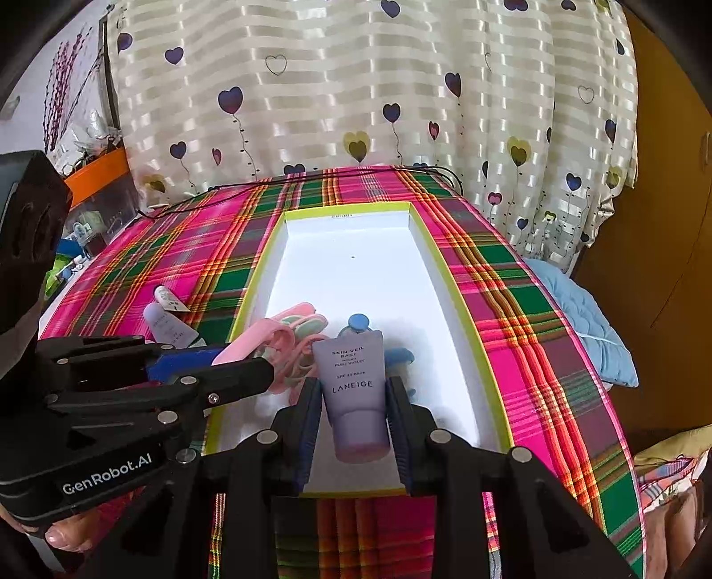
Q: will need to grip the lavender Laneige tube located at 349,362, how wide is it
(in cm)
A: 2.6cm
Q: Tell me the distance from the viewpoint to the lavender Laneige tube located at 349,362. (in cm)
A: 12.6cm
